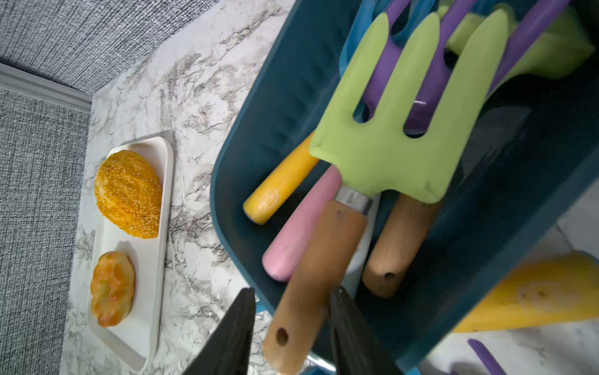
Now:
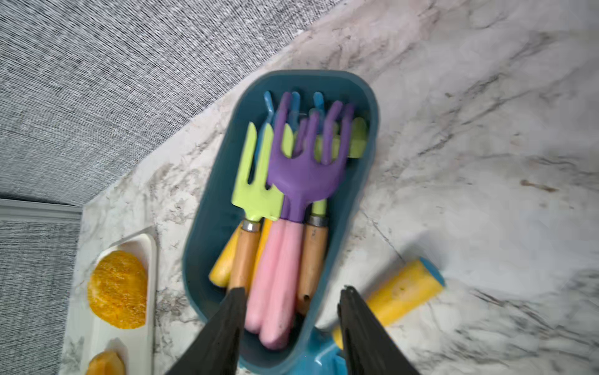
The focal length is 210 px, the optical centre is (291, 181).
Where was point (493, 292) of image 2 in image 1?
out of view
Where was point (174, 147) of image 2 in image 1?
[203, 33]
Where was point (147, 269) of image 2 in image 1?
[161, 179]
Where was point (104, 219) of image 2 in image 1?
[114, 113]
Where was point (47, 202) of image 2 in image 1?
[53, 81]
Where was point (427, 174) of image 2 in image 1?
out of view
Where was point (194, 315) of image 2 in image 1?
[214, 243]
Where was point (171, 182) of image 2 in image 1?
[196, 79]
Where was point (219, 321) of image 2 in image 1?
on the gripper
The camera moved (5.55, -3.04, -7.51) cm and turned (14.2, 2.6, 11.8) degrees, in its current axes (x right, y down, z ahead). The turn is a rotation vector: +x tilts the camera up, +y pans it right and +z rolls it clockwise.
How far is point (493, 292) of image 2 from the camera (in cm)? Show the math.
Match in image 1: out of view, so can't triangulate
Estimated depth ≈ 15.1 cm
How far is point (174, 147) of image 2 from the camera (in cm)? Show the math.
Match in image 1: (203, 33)
Lens distortion: small, but non-square pixels can throw off triangulation
Estimated depth ≈ 42.4 cm
